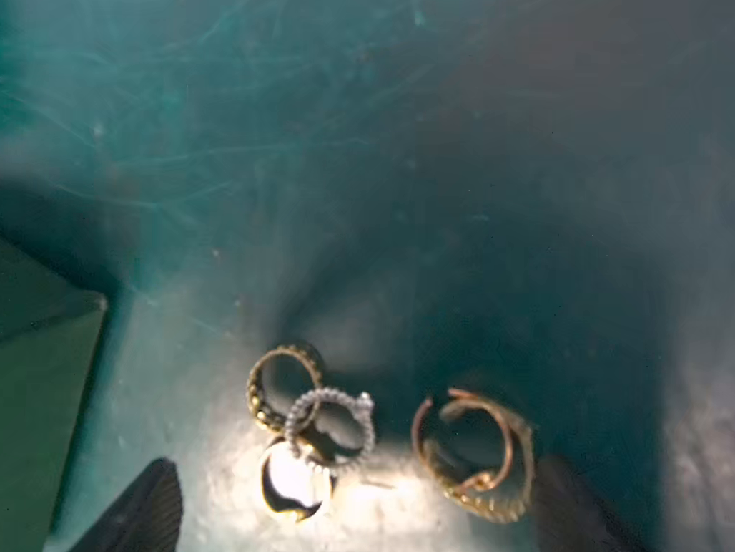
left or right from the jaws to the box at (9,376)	left
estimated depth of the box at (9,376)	10 centimetres
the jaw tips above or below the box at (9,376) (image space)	below
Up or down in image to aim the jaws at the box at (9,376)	up
